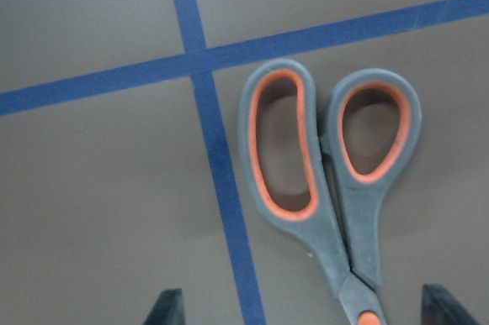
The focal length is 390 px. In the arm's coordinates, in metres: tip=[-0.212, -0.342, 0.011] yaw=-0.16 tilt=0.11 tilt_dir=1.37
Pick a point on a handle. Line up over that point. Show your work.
Handle: at (313, 224)
Going straight down, the gripper lands at: (297, 282)
Error right in the image: about 0.006 m
Error up in the image: about 0.029 m
Image right, in the arm's axes = (cos(yaw), sin(yaw)) = (cos(-0.16), sin(-0.16)) = (0.987, -0.159)
Image up, in the arm's axes = (-sin(yaw), cos(yaw)) = (0.159, 0.987)
Move = error right * image right + error up * image up = 0.006 * (0.987, -0.159) + 0.029 * (0.159, 0.987) = (0.011, 0.028) m
Target = tip + move = (-0.212, -0.342) + (0.011, 0.028) = (-0.201, -0.314) m
Distance to move = sqrt(0.011^2 + 0.028^2) = 0.030 m
Already lined up (within 0.02 m)? 0.030 >= 0.02, so no
